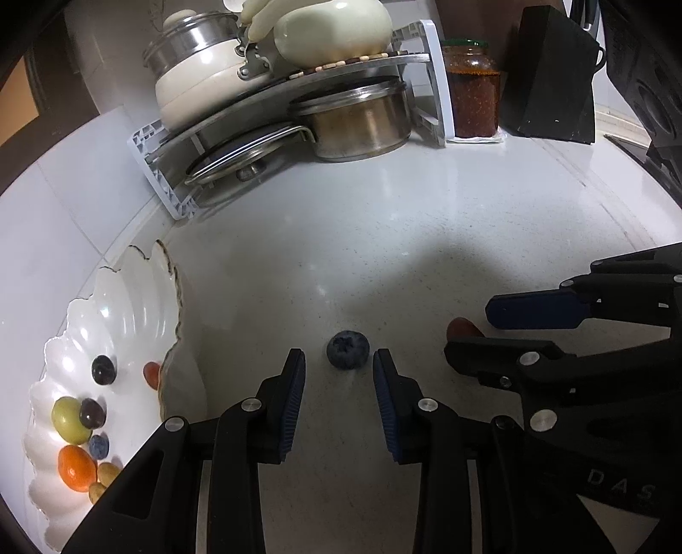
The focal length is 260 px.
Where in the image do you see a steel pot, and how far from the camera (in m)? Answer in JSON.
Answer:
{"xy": [358, 124], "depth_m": 0.269}

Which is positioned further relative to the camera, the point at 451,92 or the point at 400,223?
the point at 451,92

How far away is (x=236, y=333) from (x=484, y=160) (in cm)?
31.4

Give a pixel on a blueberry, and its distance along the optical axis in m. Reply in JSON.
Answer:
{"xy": [348, 350], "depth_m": 0.132}

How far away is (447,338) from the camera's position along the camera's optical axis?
124mm

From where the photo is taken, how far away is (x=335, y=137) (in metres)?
0.288

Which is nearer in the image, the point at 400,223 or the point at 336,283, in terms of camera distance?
the point at 336,283

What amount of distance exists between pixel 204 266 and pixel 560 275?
1.037 feet

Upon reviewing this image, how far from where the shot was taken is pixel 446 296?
0.151 metres

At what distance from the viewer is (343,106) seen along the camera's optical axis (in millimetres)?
240

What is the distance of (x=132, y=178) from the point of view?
292mm

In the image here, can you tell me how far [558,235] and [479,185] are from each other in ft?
0.311

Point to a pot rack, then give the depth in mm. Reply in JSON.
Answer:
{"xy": [435, 85], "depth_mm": 212}

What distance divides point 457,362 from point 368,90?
28.5cm

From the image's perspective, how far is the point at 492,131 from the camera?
0.267 metres

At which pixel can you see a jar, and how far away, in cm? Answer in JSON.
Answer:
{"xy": [473, 94], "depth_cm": 22.7}

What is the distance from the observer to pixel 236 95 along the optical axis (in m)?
0.232

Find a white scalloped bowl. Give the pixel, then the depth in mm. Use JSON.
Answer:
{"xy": [141, 298], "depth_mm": 186}

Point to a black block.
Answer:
(550,85)

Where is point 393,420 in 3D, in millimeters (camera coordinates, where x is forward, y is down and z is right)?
(73, 41, 17)

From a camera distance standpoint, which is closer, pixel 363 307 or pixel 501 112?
pixel 363 307

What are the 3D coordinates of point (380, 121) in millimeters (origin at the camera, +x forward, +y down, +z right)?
(270, -205, 51)

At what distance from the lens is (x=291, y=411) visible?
0.274ft
